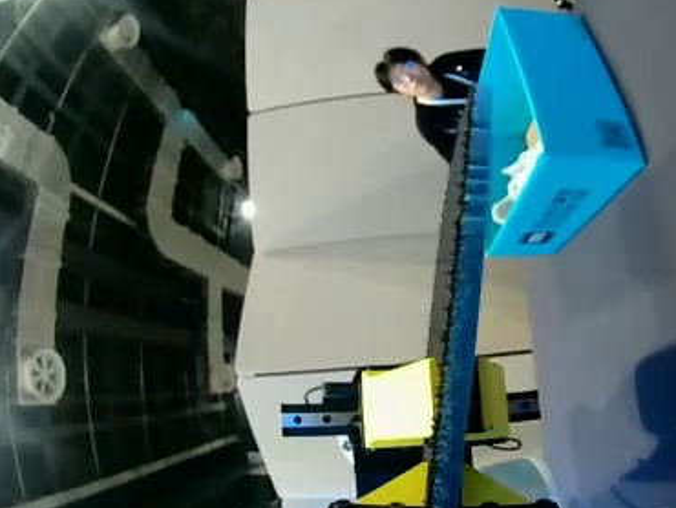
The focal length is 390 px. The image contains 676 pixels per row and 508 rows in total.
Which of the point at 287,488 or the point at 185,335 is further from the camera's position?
the point at 185,335

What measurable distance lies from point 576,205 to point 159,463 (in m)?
5.458

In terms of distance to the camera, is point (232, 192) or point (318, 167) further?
point (232, 192)

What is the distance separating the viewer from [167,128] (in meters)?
4.758

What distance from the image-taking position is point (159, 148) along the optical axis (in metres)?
4.701

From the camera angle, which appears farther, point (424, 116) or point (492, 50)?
point (424, 116)

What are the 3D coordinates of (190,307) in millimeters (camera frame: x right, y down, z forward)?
(-2177, 679, 5312)

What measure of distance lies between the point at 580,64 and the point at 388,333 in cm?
142.6

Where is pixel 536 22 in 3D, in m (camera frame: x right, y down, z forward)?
(0.258, -0.365, 0.449)

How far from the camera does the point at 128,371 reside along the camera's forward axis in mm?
4168

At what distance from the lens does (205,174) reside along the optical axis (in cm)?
562.1

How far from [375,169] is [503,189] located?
131.5 cm

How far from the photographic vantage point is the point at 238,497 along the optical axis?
5.370m

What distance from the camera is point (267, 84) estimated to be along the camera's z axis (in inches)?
81.73

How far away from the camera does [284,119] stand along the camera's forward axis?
2.084 metres

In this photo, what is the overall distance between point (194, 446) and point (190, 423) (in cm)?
36.3

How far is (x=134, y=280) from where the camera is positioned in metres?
4.433

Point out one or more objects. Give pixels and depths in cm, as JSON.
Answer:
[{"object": "label", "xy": [561, 209], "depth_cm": 48.4}]
